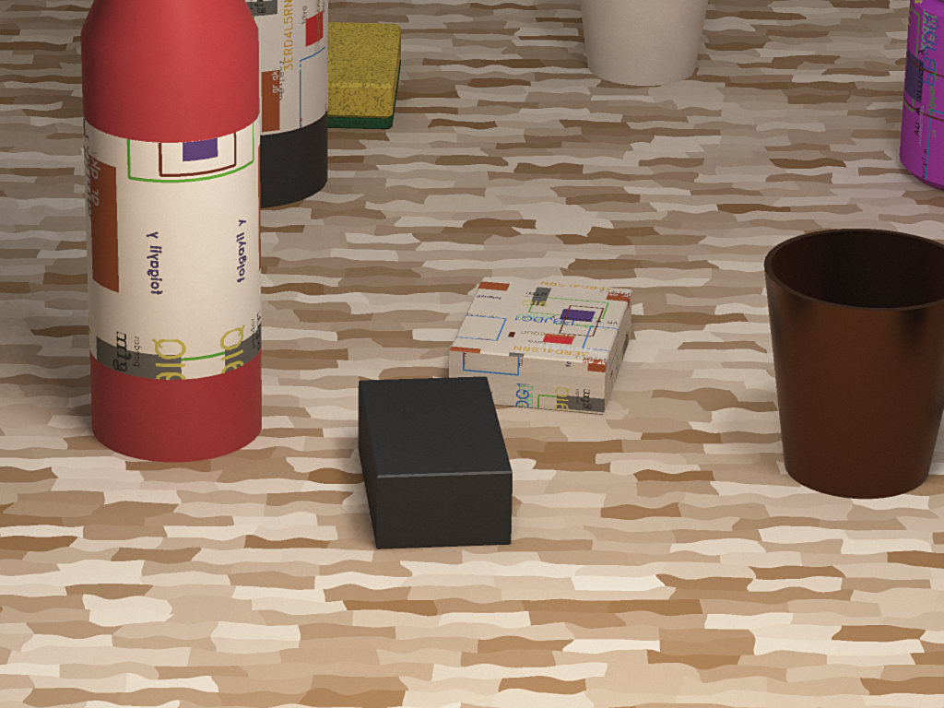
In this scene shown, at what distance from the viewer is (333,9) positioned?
7.144ft

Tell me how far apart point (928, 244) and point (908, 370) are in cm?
7.6

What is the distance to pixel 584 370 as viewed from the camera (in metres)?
1.668

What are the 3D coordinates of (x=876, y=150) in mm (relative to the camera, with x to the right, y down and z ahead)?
(216, -109, 1983)

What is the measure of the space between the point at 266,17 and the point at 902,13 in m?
0.490

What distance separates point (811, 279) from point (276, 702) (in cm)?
34.2

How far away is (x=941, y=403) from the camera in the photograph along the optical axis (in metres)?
1.600

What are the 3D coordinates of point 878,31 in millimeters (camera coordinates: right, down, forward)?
(236, -188, 2157)

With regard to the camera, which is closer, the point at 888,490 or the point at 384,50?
the point at 888,490

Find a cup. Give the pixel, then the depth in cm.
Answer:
(857, 358), 156.5 cm

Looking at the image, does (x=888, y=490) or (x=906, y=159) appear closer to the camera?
(x=888, y=490)

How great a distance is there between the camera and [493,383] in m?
1.679

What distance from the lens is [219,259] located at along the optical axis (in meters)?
1.593

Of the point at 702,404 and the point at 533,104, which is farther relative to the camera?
the point at 533,104

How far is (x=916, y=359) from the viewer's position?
5.149 ft

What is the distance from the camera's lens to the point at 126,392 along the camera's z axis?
161.7cm

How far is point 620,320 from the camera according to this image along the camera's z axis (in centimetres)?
171.0

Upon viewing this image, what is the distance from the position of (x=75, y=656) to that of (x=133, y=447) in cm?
18.0
